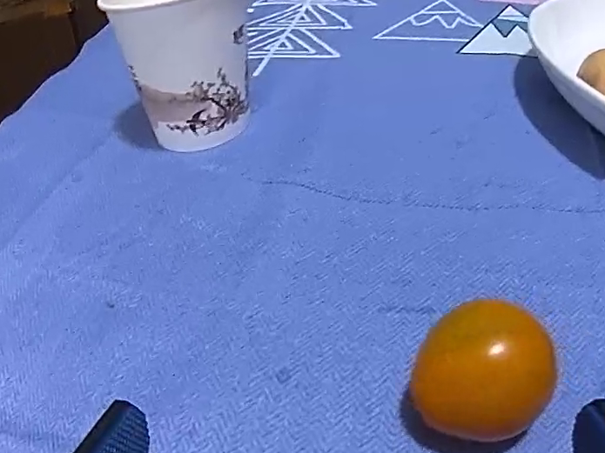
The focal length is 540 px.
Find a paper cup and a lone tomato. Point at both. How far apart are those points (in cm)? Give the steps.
Paper cup: pixel (184, 63), depth: about 22.0 cm
Lone tomato: pixel (483, 370), depth: about 11.9 cm
Difference in the image plane: about 15.6 cm
Depth difference = 22.0 - 11.9 = 10.1 cm
Total distance = sqrt(difference in the image plane^2 + depth difference^2) = sqrt(15.6^2 + 10.1^2) = 18.6 cm
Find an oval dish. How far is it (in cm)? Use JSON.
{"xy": [577, 35], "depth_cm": 29.6}
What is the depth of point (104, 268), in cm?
19.4
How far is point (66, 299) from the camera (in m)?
0.182
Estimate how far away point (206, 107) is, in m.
0.240
